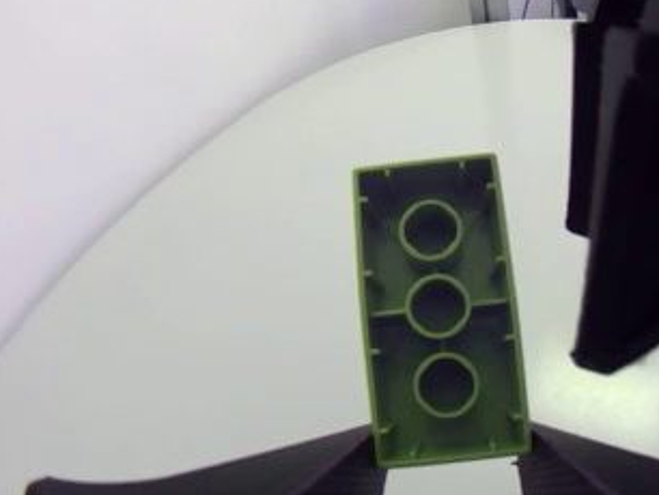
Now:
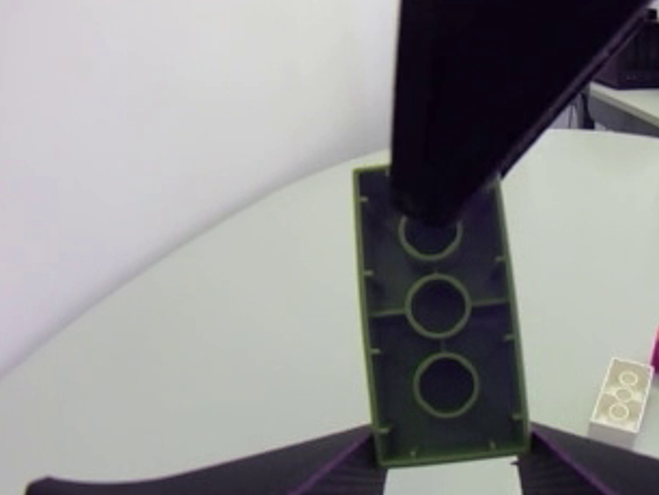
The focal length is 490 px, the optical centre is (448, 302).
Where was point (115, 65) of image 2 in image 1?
[78, 9]
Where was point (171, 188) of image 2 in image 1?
[149, 122]
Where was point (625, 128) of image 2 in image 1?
hidden
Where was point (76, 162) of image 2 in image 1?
[49, 113]
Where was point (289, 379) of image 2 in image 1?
[293, 302]
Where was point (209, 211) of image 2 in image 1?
[191, 139]
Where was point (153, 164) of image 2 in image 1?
[129, 101]
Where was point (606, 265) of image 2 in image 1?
hidden
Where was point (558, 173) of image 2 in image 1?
[548, 70]
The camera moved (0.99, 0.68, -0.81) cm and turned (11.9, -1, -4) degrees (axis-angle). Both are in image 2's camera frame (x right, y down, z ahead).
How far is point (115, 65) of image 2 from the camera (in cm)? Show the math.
In image 1: (78, 9)
Lens distortion: too large to triangulate
Estimated depth ~ 45.3 cm
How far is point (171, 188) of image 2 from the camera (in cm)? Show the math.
In image 1: (149, 122)
Lens distortion: too large to triangulate
Estimated depth ~ 58.6 cm
